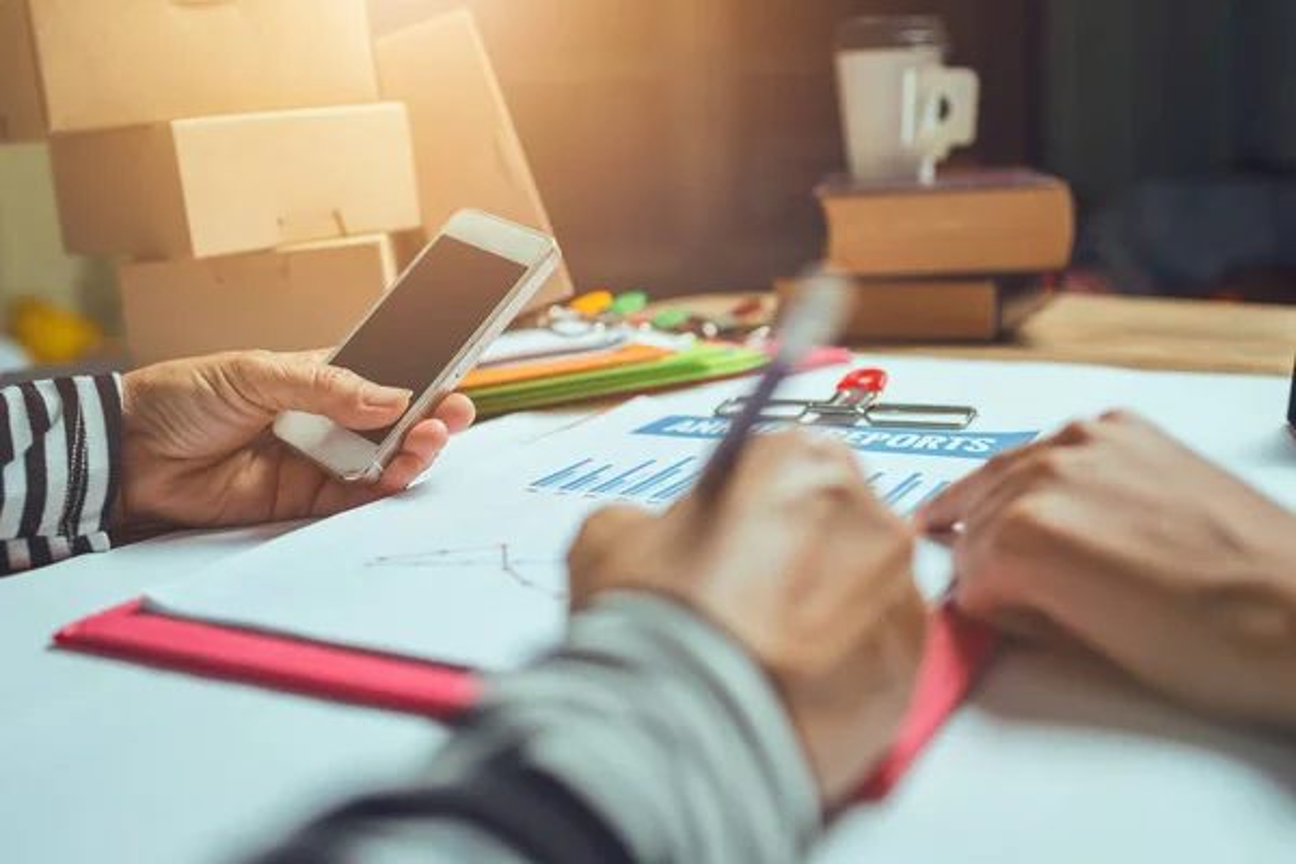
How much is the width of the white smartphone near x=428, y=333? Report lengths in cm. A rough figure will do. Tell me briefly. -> Probably around 5 cm.
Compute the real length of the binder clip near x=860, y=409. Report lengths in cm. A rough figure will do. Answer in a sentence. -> I'd guess 12 cm.
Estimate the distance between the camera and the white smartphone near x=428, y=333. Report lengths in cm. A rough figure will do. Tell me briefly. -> Depth: 81 cm.
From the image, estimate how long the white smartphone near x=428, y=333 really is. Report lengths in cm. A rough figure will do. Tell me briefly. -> close to 13 cm
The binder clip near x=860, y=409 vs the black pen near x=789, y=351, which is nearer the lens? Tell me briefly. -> The black pen, by the look of it.
